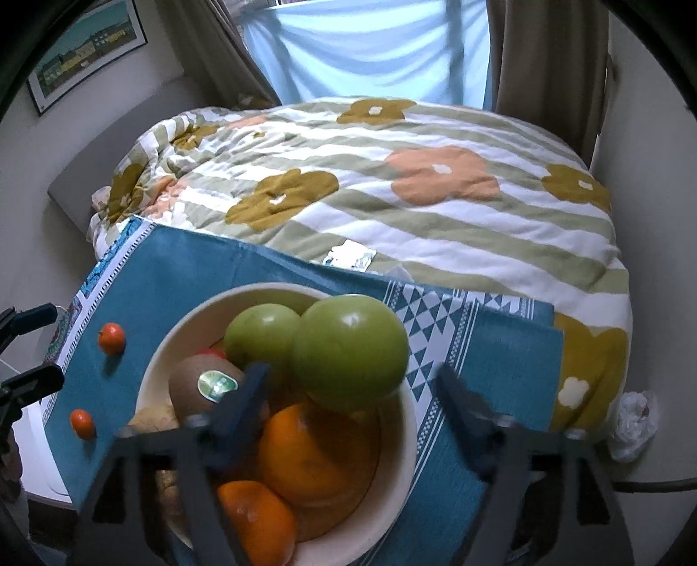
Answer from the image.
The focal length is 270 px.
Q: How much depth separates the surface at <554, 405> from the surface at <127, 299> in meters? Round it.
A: 0.14 m
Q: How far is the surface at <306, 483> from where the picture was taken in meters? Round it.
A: 0.10 m
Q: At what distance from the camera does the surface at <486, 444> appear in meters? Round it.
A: 0.06 m
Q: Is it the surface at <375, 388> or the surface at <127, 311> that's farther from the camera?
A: the surface at <127, 311>
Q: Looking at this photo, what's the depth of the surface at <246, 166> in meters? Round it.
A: 0.76 m
